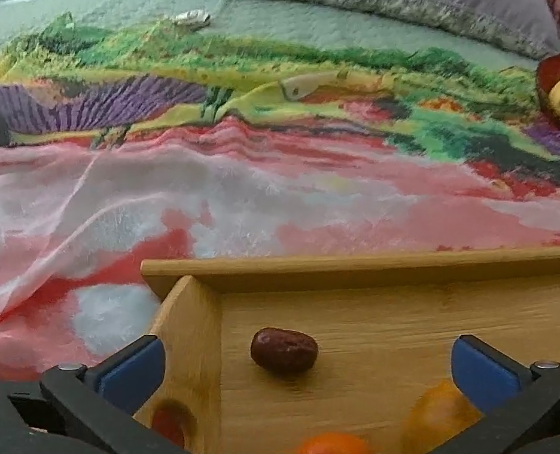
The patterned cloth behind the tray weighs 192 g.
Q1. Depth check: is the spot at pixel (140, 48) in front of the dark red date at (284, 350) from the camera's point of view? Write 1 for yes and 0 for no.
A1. 0

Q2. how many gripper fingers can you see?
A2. There are two gripper fingers in view.

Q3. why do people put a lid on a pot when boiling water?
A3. It keeps the heat in so the water boils faster.

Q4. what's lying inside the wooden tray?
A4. a date and two round orange things

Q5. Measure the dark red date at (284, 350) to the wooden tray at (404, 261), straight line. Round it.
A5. 9cm

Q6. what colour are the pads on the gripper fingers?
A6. blue

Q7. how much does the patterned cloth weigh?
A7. 192 g

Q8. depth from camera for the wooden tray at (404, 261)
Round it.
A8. 24cm

